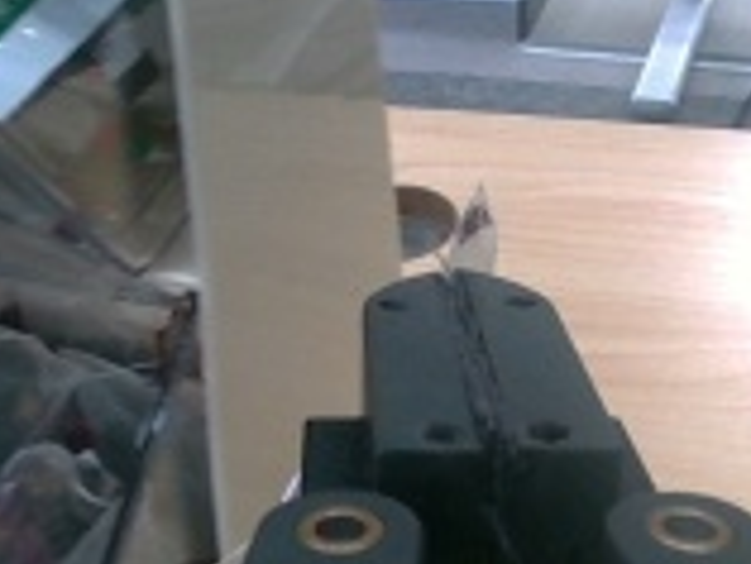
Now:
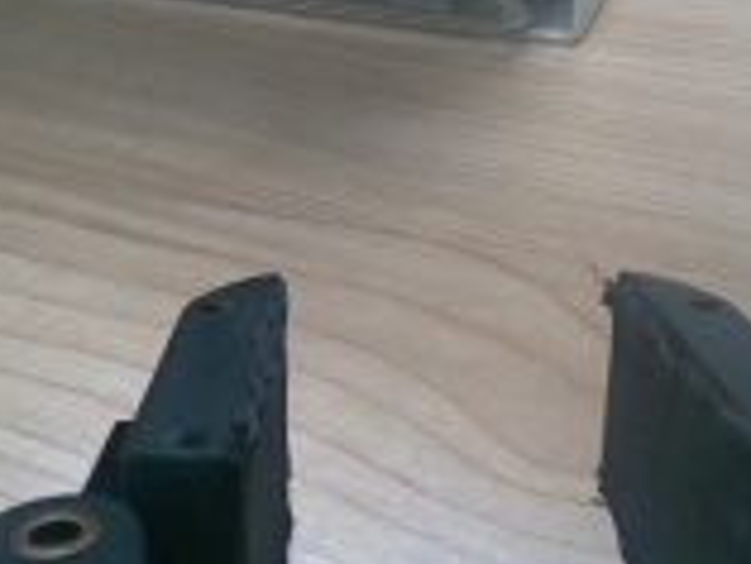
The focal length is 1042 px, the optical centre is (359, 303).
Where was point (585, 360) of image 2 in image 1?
out of view
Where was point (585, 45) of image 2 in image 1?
out of view
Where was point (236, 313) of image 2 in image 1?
on the gripper
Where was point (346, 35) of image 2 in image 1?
out of view
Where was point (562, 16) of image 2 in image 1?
out of view
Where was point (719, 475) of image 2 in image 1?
on the gripper
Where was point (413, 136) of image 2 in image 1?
out of view
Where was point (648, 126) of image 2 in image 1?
out of view
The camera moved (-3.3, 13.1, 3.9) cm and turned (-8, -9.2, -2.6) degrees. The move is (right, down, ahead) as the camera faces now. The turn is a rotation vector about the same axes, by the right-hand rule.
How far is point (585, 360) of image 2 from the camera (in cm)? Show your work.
In image 1: out of view, so can't triangulate
Depth ≈ 16.0 cm
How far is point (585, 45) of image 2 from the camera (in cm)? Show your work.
In image 1: out of view, so can't triangulate
Depth ≈ 21.3 cm
